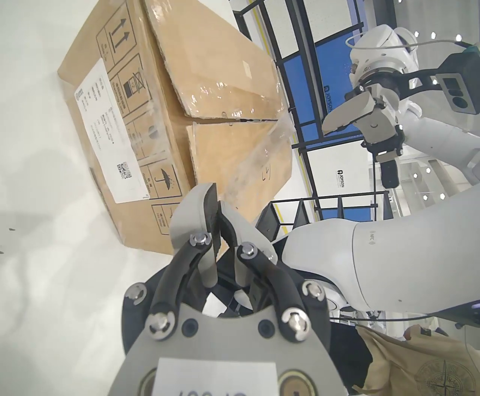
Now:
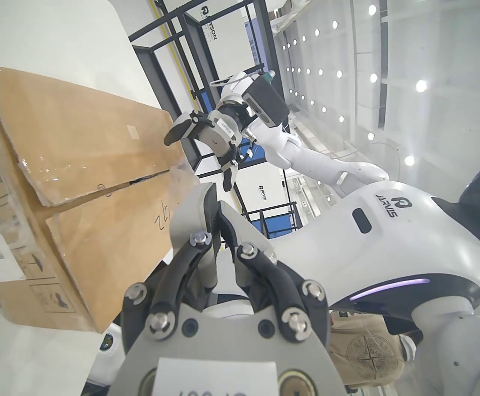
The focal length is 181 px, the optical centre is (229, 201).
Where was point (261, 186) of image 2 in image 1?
[340, 171]
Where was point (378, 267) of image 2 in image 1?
out of view
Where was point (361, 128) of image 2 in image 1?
out of view
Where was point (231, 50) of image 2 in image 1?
[324, 11]
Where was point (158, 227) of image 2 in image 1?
[260, 177]
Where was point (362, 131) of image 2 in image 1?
out of view
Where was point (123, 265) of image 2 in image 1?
[233, 202]
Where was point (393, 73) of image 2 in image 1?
out of view
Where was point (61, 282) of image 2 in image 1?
hidden
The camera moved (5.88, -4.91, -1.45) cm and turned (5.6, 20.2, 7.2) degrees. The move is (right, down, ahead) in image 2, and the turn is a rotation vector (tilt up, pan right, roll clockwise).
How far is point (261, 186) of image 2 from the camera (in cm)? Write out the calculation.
Match in image 1: (340, 171)
Lens distortion: small
Without the rotation = (340, 171) rotated by (-5.6, -20.2, -7.2) degrees = (262, 184)
Parallax in y = 184 - 186 = -2 px, too small to triangulate
Depth ≈ 369.0 cm
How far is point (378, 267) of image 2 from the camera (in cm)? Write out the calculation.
Match in image 1: out of view, so can't triangulate
Depth ≈ 31.0 cm
